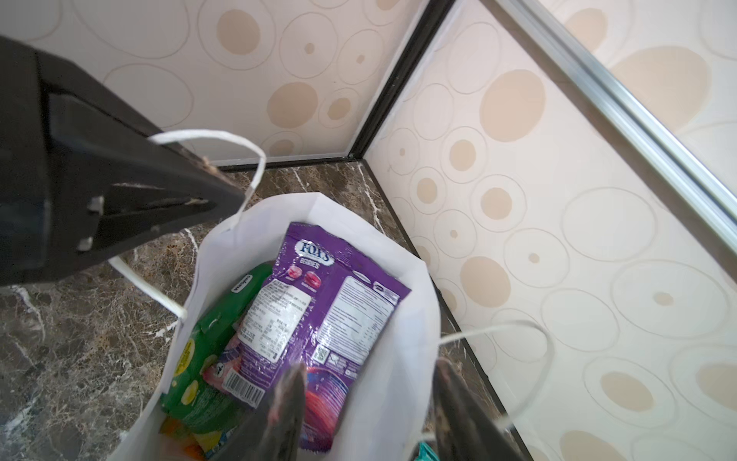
If this photo were rotated 90 degrees clockwise, would the gripped packet at pixel 326,301 be below or above the green packet at pixel 193,402?
below
Should a gripper that must stay clear of the green packet at pixel 193,402 avoid moving right from the gripped packet at pixel 326,301, as seen by the camera?
no
